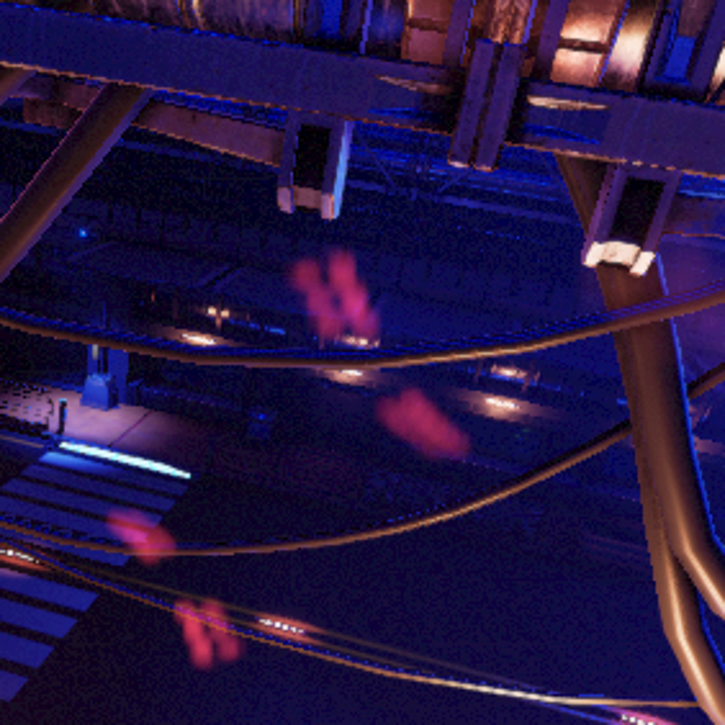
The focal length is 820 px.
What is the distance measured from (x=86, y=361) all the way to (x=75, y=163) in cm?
2621

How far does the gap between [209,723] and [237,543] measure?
11570 millimetres

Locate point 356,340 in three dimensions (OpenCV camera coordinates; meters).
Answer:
(-0.37, -0.50, 26.89)

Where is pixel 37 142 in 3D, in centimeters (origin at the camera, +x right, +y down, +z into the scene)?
(-1096, -712, 2765)

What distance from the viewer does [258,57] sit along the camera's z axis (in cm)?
291

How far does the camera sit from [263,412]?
26.9m

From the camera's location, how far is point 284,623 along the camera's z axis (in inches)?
712

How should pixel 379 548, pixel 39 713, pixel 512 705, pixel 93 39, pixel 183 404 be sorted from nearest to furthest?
1. pixel 93 39
2. pixel 39 713
3. pixel 512 705
4. pixel 379 548
5. pixel 183 404

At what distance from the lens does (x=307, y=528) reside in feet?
74.2

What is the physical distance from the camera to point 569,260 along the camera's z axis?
26.4 m

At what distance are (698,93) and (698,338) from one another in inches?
943

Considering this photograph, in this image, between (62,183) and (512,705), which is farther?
(512,705)

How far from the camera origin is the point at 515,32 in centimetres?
320

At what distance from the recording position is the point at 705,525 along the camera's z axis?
3.90 meters

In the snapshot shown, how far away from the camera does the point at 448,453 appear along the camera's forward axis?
27.5 meters

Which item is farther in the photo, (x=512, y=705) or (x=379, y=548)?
(x=379, y=548)

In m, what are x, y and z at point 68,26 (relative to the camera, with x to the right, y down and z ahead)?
(-1.04, -1.14, 2.96)

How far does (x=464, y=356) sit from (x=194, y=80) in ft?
5.23

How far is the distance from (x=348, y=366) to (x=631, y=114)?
1549 millimetres

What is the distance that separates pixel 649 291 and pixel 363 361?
3.97 ft

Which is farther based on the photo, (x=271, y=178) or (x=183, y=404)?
(x=183, y=404)

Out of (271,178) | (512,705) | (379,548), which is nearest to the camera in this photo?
(512,705)

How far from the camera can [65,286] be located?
27.9m
